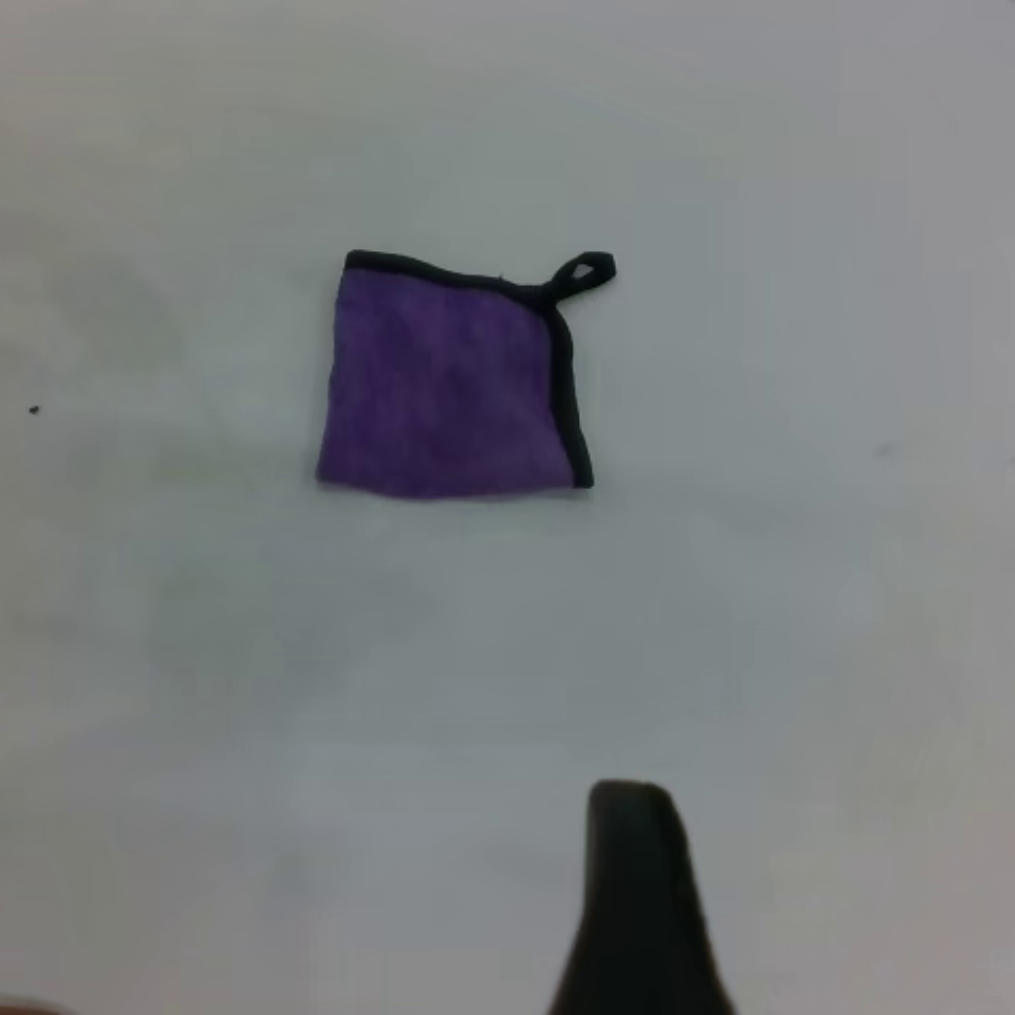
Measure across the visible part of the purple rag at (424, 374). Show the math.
Real size: about 10.6 cm
Endpoints: (333, 374), (572, 376)
Size in the image = sqrt((572 - 333)^2 + (376 - 374)^2) = 239 px
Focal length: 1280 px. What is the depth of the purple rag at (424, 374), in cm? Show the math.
Depth = focal length * real size / size in the image = 1280 * 10.6 / 239 = 56.8 cm
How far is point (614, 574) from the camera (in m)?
0.527
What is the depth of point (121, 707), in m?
0.497
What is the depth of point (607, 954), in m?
0.094
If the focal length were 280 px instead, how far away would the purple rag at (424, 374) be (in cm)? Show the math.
Depth = focal length * real size / size in the image = 280 * 10.6 / 239 = 12.4 cm
